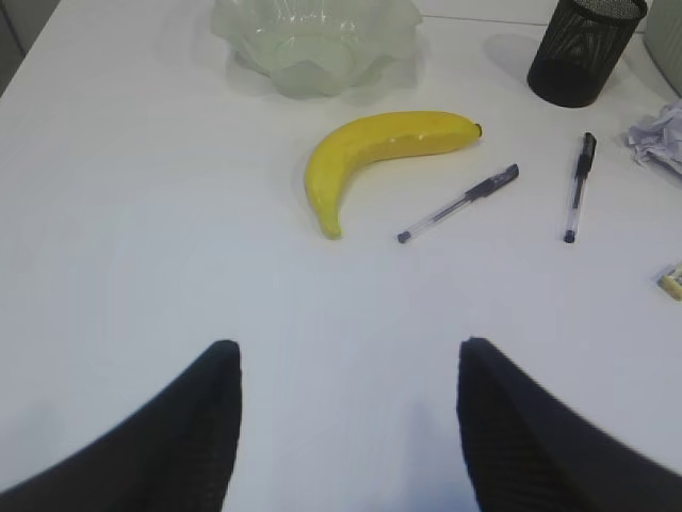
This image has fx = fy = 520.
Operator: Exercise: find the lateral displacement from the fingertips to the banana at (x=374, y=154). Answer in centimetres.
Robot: 2.5 centimetres to the right
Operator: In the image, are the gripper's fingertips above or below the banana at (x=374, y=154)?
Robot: below
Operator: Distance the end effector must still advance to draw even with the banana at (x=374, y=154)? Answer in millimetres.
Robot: around 367 millimetres
